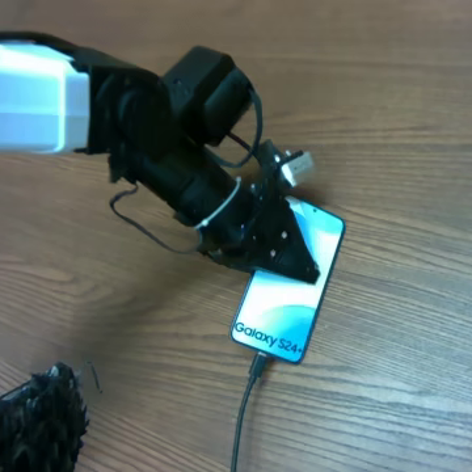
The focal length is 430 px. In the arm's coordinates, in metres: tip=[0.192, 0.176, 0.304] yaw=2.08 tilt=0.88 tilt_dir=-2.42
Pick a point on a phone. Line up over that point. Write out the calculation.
Phone: at (273, 323)
Going straight down, the gripper lands at: (388, 417)
Offset right in the picture ≈ -0.108 m
Offset up in the picture ≈ 0.088 m
Picture right, in the arm's axes = (cos(yaw), sin(yaw)) = (cos(2.08), sin(2.08)) = (-0.487, 0.873)
Picture up, in the arm's axes = (-sin(yaw), cos(yaw)) = (-0.873, -0.487)
Move = offset right × picture right + offset up × picture up = -0.108 × (-0.487, 0.873) + 0.088 × (-0.873, -0.487) = (-0.024, -0.137) m
New position = tip + move = (0.192, 0.176) + (-0.024, -0.137) = (0.168, 0.039) m
Length of the move = √((-0.024)² + (-0.137)²) = 0.139 m
Already lined up (within 0.02 m)? 0.139 ≥ 0.02, so no
